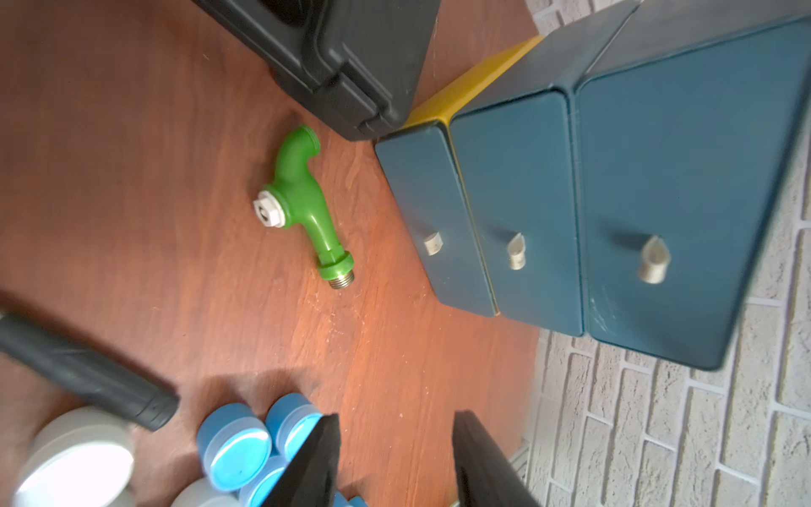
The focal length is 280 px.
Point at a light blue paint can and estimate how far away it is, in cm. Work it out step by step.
Position in the image: (235, 446)
Edges: (215, 411), (251, 480)
Apparent span = √((251 − 215)² + (480 − 411)²) = 78 px
Actual span ≈ 4.4 cm
Distance from the camera = focal length × actual span ÷ apparent span = 280 × 4.4 ÷ 78 = 15.8 cm
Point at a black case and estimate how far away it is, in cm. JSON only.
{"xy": [342, 50], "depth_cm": 14.4}
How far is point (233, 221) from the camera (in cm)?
17.7
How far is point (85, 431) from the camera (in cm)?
12.6
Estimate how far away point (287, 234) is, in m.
0.20
